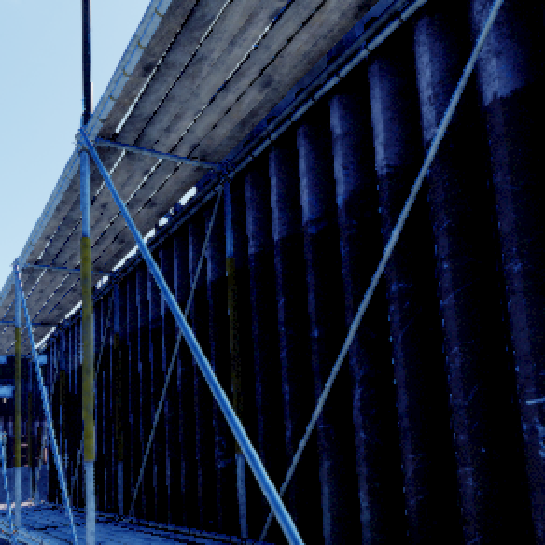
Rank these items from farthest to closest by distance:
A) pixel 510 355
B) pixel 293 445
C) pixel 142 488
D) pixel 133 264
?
pixel 133 264, pixel 142 488, pixel 293 445, pixel 510 355

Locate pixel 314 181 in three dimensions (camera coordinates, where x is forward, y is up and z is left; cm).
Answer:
(549, 75, -37)

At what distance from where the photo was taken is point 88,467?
16.3ft

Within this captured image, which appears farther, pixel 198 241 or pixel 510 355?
pixel 198 241

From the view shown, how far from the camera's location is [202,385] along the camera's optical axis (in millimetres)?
7054

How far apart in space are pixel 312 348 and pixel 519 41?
8.64ft

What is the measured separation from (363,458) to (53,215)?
5142 mm

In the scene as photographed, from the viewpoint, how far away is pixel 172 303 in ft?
11.5

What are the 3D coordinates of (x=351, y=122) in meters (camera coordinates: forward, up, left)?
(5.17, 1.17, -0.65)

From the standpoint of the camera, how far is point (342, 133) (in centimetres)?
517

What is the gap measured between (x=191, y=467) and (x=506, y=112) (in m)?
5.35

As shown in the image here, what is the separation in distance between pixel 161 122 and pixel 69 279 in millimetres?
5144

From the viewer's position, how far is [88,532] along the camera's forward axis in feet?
15.8

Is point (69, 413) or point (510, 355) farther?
point (69, 413)

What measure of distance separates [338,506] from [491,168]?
2.77 m

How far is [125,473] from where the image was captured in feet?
30.0

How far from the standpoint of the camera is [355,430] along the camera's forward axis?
450cm

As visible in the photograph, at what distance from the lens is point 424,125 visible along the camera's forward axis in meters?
4.32

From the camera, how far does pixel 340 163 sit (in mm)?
5104

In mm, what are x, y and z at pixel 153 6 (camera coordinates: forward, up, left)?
(4398, 1742, 805)

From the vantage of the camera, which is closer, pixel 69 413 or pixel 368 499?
pixel 368 499

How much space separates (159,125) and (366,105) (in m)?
1.97

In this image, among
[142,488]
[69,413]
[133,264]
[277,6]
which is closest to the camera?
[277,6]
